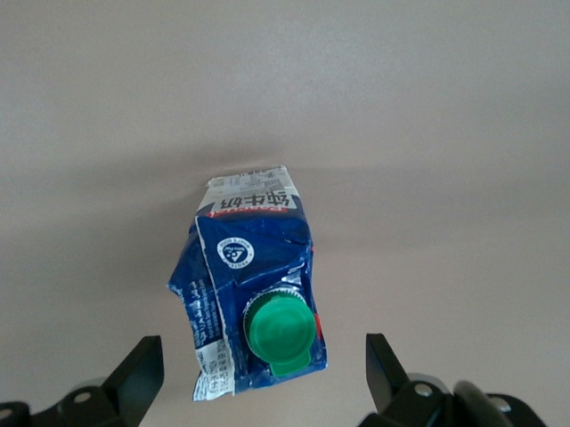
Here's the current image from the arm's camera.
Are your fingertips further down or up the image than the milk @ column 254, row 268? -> Down.
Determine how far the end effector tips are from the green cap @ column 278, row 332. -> 18 mm.
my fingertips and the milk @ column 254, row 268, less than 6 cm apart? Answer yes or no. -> Yes.
